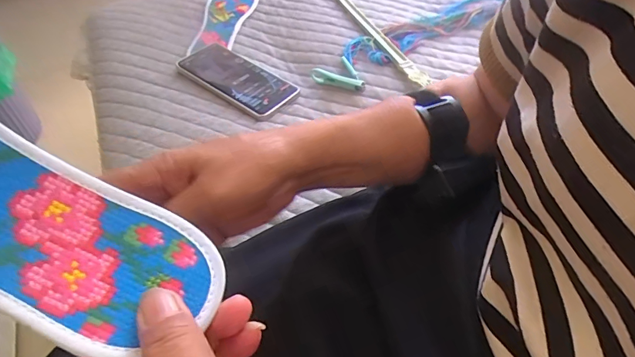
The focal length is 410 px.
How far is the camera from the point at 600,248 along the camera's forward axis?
0.520 ft

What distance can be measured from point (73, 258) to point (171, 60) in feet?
1.617

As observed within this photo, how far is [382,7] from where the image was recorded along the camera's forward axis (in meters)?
0.696

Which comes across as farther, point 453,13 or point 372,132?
point 453,13

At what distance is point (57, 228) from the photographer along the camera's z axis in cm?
16.1

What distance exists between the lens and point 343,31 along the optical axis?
2.109 feet

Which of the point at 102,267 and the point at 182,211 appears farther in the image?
the point at 182,211

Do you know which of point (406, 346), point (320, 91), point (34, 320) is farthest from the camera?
point (320, 91)

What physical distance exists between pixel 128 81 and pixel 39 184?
1.473ft

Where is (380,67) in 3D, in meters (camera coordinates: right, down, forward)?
(0.089, -0.156, 0.583)

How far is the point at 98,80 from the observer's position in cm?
58.8

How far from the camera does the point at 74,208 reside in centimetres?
16.6

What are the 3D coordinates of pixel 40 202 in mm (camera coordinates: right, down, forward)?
(-108, 10, 162)

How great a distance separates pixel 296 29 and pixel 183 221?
1.791 feet

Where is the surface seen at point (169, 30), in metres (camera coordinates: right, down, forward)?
(-0.231, -0.231, 0.648)

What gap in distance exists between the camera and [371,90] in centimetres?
54.7

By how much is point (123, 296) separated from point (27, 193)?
5.6 centimetres

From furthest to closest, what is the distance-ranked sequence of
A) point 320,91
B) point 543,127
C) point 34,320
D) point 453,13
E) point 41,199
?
point 453,13 → point 320,91 → point 543,127 → point 41,199 → point 34,320

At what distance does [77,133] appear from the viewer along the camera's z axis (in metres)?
1.098

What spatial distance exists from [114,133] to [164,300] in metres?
0.425

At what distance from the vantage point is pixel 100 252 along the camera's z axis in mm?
162

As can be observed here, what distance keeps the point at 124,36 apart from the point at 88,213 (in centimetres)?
56.2

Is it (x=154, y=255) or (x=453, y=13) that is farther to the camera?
(x=453, y=13)
